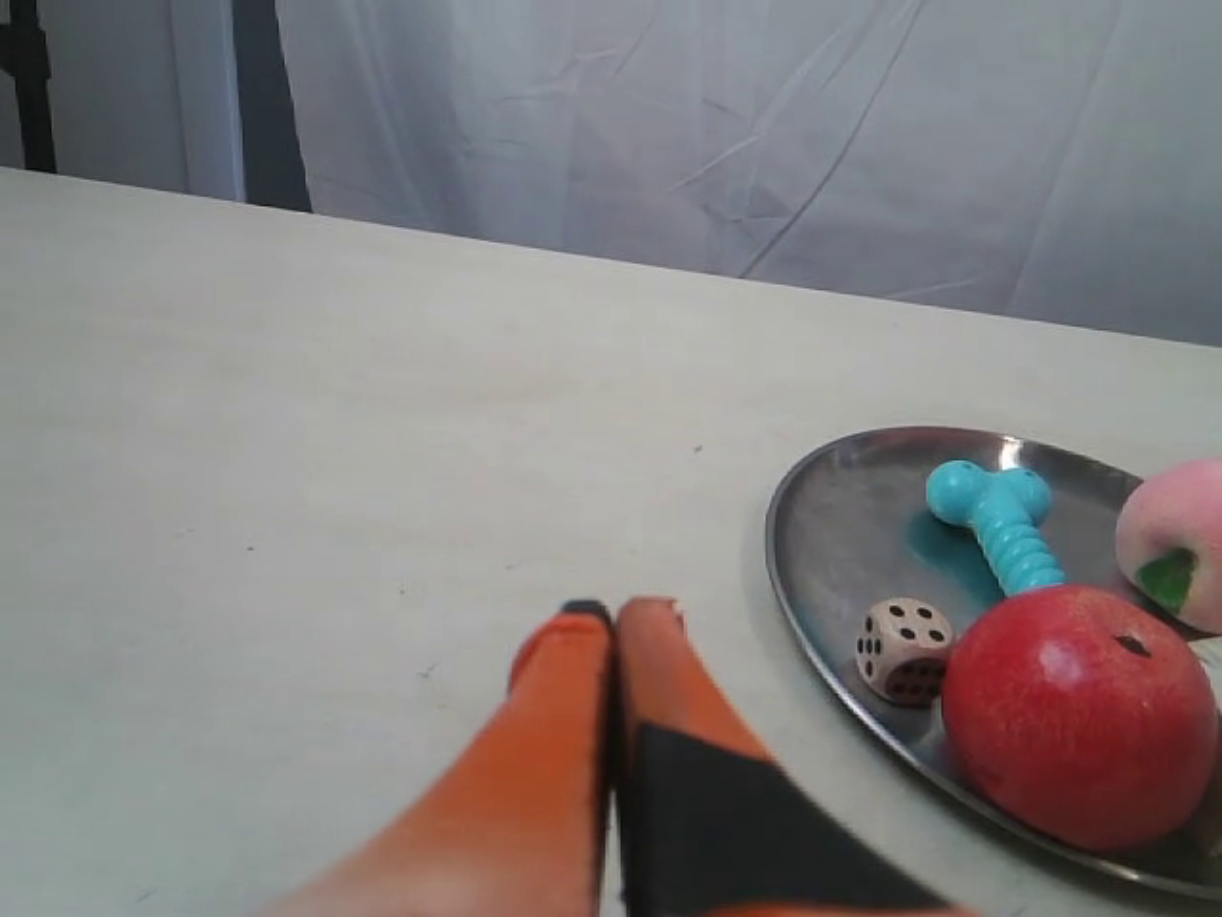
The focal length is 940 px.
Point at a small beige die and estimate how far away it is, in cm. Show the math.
Location: (905, 639)
Edge pixels: (889, 699), (917, 600)
Size in pixels = √((917 - 889)² + (699 - 600)²) = 103 px
True size ≈ 4.0 cm
Depth = focal length × true size / size in pixels = 940 × 4.0 / 103 = 36.5 cm
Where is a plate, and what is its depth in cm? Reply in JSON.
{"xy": [854, 539], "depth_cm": 44.7}
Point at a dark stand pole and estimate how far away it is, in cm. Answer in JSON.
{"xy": [35, 144], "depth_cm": 75.8}
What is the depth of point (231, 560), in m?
0.379
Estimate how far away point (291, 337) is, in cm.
53.3
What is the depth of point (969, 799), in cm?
31.4
